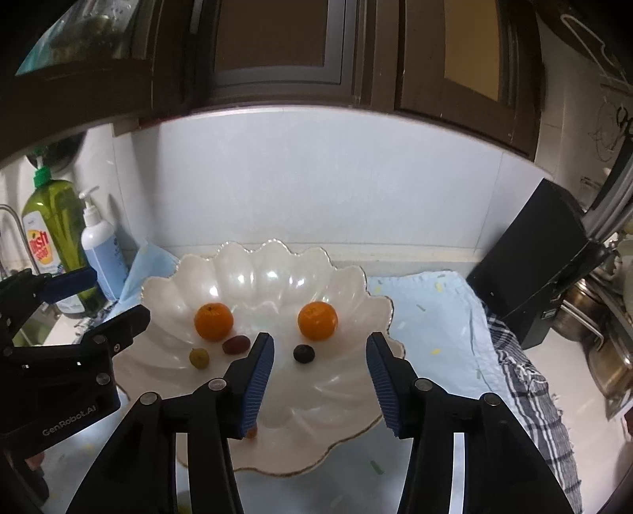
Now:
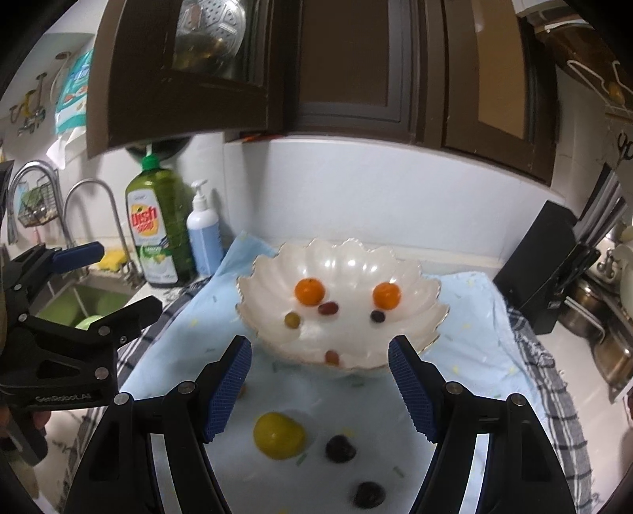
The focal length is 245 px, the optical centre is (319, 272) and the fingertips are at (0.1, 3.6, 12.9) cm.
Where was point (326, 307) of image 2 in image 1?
[233, 342]
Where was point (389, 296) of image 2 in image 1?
[320, 324]
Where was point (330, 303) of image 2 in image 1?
[238, 338]
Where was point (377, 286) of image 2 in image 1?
[304, 309]
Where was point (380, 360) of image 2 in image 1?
[305, 426]
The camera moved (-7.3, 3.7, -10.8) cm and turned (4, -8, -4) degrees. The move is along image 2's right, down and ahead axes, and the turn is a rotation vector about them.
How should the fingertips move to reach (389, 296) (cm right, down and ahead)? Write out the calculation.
In image 1: (320, 324)
Lens distortion: small
Without the rotation = (320, 324) rotated by (-4, 8, 4) degrees = (350, 344)
Shift in y = 344 - 296 = 48 px
Pixels from centre = 344 - 272 = 72 px
Depth = (focal length * move down - pixels from centre * move ahead) / shift = (245 * 3.7 - 72 * (-10.8)) / 48 = (906.5 - (-777.6)) / 48 = 1684.1 / 48 = 35.1 cm
Right of the camera ~ 10.3 cm
Down from the camera ~ 3.5 cm
From the fingertips = (right, down, depth) - fingertips = (10.3, 3.5, 35.1) - (0.1, 3.6, 12.9) = (10.2, -0.1, 22.2) cm
Is that point where the fingertips would close? no
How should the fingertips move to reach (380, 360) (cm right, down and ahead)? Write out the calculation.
In image 1: (305, 426)
Lens distortion: too large to triangulate
Depth ~ 26.9 cm
Right of the camera ~ 7.1 cm
Down from the camera ~ 10.4 cm
From the fingertips = (right, down, depth) - fingertips = (7.1, 10.4, 26.9) - (0.1, 3.6, 12.9) = (7.0, 6.8, 14.0) cm
Is that point where the fingertips would close? no
